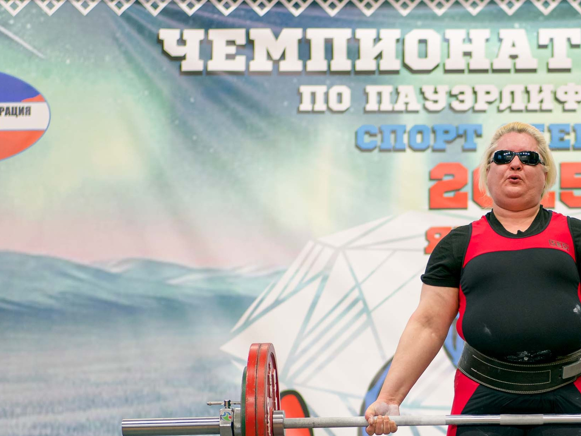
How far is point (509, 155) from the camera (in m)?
4.740
